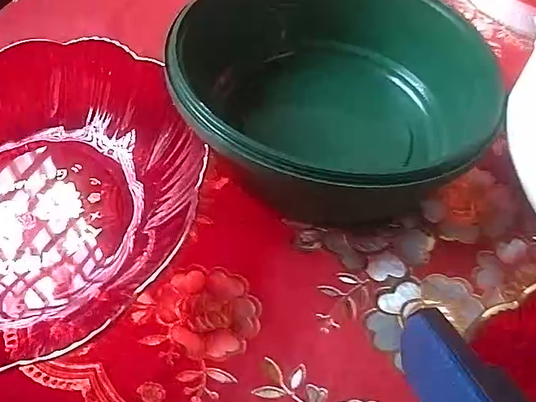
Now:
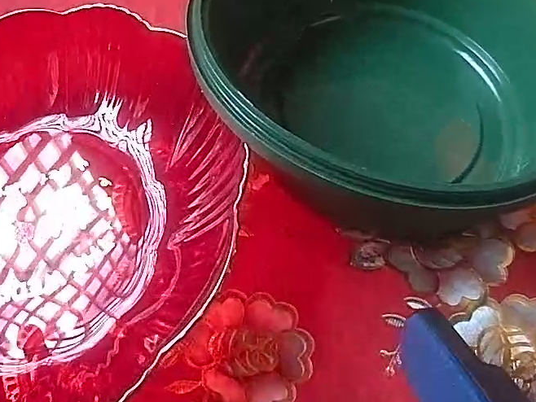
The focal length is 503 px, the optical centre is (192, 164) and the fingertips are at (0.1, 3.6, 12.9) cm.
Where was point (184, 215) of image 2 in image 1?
[158, 206]
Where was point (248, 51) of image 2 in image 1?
[216, 76]
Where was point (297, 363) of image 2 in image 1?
[247, 321]
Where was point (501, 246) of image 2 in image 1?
[423, 236]
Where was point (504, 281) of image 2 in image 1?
[426, 263]
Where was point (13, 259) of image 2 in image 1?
[17, 241]
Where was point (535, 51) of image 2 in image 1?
[456, 76]
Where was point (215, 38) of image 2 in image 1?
[188, 65]
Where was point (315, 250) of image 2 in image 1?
[264, 234]
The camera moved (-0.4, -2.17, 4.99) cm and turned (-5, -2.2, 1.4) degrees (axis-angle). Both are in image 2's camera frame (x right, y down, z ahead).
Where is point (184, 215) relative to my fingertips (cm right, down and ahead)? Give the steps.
In image 1: (158, 206)
Lens distortion: small
Corrected for the turn = (158, 206) rotated by (5, 2.2, -1.4) degrees = (178, 163)
Shift in y = 163 - 215 = -52 px
Pixels from centre = 163 - 164 = -1 px
Depth = (focal length * move down - pixels from centre * move ahead) / shift = (503 * (-2.17) - (-1) * 4.99) / (-52) = (-1091.51 - (-4.99)) / (-52) = -1086.52 / (-52) = 20.9 cm
Right of the camera = (x - centre x) * depth / focal length = (184 - 192) * 20.9 / 503 = -0.3 cm
Down from the camera = (y - centre y) * depth / focal length = (215 - 164) * 20.9 / 503 = 2.1 cm
Offset = (right, down, depth) - fingertips = (-0.3, 2.1, 20.9) - (0.1, 3.6, 12.9) = (-0.4, -1.5, 8.0) cm
Between the fingers? no
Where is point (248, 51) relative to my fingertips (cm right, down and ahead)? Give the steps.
In image 1: (216, 76)
Lens distortion: too large to triangulate
Estimated depth ≈ 23.4 cm
Right of the camera ≈ 2.7 cm
Down from the camera ≈ -5.4 cm
Offset = (right, down, depth) - fingertips = (2.7, -5.4, 23.4) - (0.1, 3.6, 12.9) = (2.6, -9.0, 10.5) cm
Between the fingers? no
